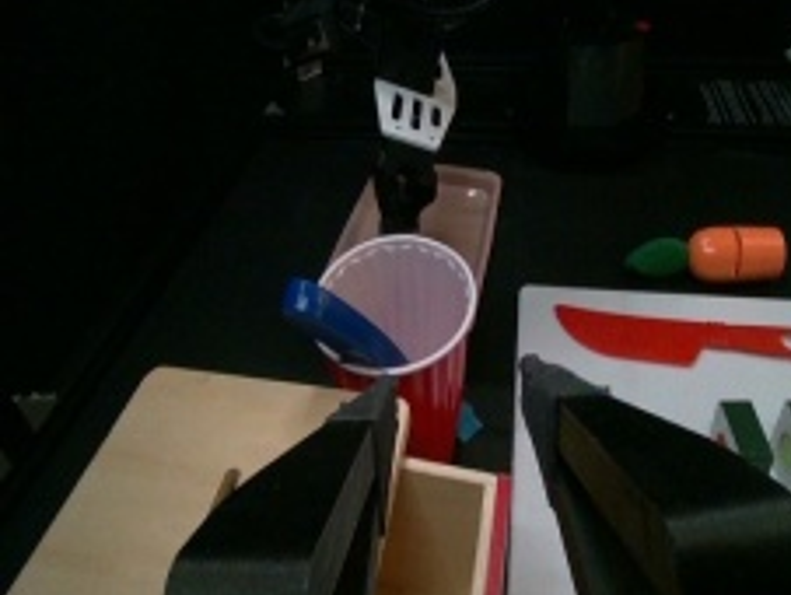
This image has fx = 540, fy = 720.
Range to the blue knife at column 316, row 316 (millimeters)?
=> 236 millimeters
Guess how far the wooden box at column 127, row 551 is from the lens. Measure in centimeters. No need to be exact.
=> 21 centimeters
